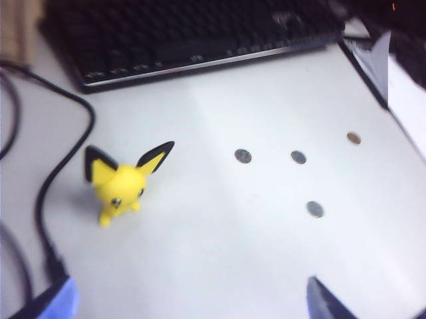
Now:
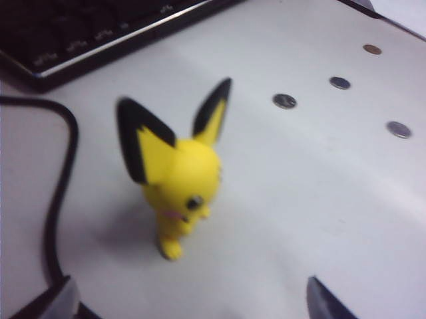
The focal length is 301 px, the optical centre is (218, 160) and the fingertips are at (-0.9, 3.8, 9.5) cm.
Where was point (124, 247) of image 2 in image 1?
[80, 209]
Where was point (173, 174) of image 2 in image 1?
[108, 184]
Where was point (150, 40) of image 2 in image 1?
[176, 76]
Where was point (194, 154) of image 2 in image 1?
[126, 177]
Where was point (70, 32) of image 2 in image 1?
[115, 62]
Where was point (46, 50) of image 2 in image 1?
[97, 69]
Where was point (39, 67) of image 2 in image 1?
[89, 78]
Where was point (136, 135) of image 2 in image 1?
[92, 162]
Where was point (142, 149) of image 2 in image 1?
[94, 169]
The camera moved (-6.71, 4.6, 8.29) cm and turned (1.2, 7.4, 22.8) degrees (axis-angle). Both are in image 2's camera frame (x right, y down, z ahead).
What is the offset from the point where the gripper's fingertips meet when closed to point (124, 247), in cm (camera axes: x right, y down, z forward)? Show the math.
Same point in image 1: (80, 209)
Lens distortion: small
Corrected for the turn = (80, 209) rotated by (-1.2, -7.4, -22.8) degrees = (64, 280)
Parallax in x = 64 - 124 = -60 px
Pixels from centre = 64 - 218 = -154 px
Depth = (focal length · move right - pixels from centre · move ahead) / parallax = (301 · (-6.71) - (-154) · 8.29) / (-60) = (-2019.71 - (-1276.66)) / (-60) = -743.05 / (-60) = 12.4 cm
Right of the camera = (x - centre x) · depth / focal length = (124 - 218) · 12.4 / 301 = -3.9 cm
Down from the camera = (y - centre y) · depth / focal length = (247 - 160) · 12.4 / 301 = 3.6 cm
From the fingertips = (right, down, depth) - fingertips = (-3.9, 3.6, 12.4) - (-0.9, 3.8, 9.5) = (-3.0, -0.2, 2.9) cm
Is that point where the fingertips would close? no
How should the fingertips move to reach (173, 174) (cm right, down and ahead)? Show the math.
Same point in image 1: (108, 184)
Lens distortion: small
Corrected for the turn = (108, 184) rotated by (-1.2, -7.4, -22.8) degrees = (83, 243)
Parallax in x = 83 - 173 = -90 px
Pixels from centre = 83 - 218 = -135 px
Depth = (focal length · move right - pixels from centre · move ahead) / parallax = (301 · (-6.71) - (-135) · 8.29) / (-90) = (-2019.71 - (-1119.15)) / (-90) = -900.56 / (-90) = 10.0 cm
Right of the camera = (x - centre x) · depth / focal length = (173 - 218) · 10.0 / 301 = -1.5 cm
Down from the camera = (y - centre y) · depth / focal length = (174 - 160) · 10.0 / 301 = 0.5 cm
From the fingertips = (right, down, depth) - fingertips = (-1.5, 0.5, 10.0) - (-0.9, 3.8, 9.5) = (-0.6, -3.3, 0.5) cm
Is that point where the fingertips would close? no
